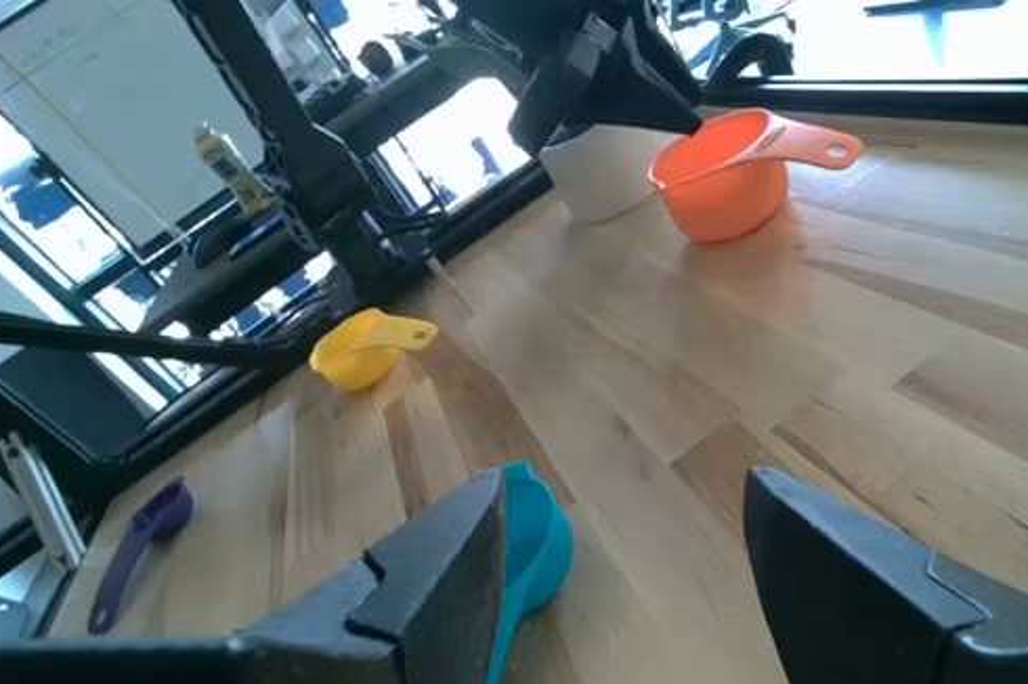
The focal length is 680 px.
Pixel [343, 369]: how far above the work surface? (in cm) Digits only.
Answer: 2.6
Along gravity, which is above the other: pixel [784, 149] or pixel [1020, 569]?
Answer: pixel [784, 149]
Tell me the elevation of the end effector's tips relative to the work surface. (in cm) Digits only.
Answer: 13.6
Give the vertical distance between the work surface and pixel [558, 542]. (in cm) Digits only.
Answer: 2.4
